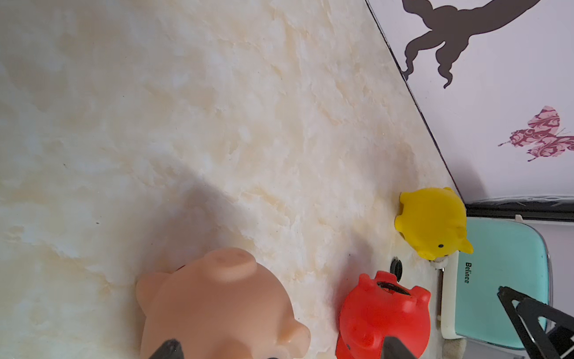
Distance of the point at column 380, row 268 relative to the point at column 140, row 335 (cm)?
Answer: Looks like 38.9 cm.
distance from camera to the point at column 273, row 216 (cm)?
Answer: It's about 32.1 cm away.
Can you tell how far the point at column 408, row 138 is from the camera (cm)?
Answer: 59.3 cm or so.
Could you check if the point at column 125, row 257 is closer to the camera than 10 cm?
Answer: no
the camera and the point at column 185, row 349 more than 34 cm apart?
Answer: no
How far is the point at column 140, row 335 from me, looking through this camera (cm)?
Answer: It's roughly 21.7 cm from the lens.
